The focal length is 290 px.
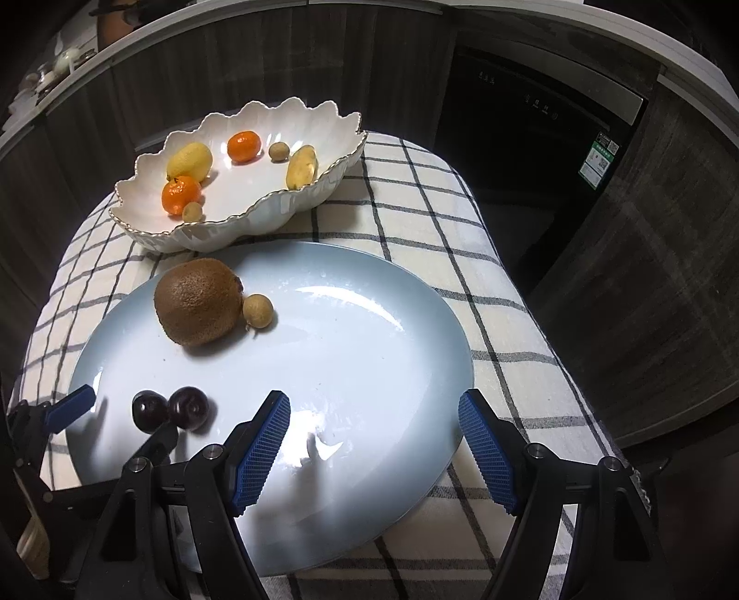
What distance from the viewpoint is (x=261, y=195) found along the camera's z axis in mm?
271

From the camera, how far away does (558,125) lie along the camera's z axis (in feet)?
1.040

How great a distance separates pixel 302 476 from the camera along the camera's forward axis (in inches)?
5.61

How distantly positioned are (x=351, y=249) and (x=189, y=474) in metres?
0.181

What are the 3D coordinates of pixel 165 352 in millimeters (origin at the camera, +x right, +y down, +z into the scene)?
(-159, 27, 174)

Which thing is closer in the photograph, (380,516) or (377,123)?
(380,516)

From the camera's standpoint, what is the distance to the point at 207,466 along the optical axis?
66mm

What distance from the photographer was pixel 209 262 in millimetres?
163

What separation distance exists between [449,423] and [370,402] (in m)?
0.050

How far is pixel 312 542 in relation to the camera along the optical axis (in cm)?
11.1

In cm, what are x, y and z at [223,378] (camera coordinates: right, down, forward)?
(-10.1, 4.1, 17.1)

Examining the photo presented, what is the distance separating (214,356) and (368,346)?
0.110 m

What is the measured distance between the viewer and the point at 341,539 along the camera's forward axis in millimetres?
111

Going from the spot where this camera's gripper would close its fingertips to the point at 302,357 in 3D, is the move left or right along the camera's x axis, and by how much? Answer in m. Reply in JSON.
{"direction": "left", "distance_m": 0.048}

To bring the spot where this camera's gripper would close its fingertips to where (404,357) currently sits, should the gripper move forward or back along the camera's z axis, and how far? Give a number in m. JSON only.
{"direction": "forward", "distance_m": 0.057}

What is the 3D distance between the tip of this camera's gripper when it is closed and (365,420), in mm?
44

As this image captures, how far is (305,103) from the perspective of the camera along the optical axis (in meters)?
0.633

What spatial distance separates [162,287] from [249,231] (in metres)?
0.081

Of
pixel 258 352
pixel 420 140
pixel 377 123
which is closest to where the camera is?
pixel 258 352

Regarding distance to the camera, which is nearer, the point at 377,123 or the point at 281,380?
the point at 281,380

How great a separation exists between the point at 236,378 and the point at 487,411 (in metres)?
0.154

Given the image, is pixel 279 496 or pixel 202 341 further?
pixel 202 341

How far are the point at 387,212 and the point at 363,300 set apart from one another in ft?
0.386

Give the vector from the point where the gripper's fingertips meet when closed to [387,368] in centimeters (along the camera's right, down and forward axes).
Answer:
(0.8, -0.3, 5.4)

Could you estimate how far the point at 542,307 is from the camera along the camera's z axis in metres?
0.473

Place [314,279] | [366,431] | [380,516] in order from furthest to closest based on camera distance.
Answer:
1. [314,279]
2. [366,431]
3. [380,516]

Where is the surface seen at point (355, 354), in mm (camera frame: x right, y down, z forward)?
(-12, 25, 187)
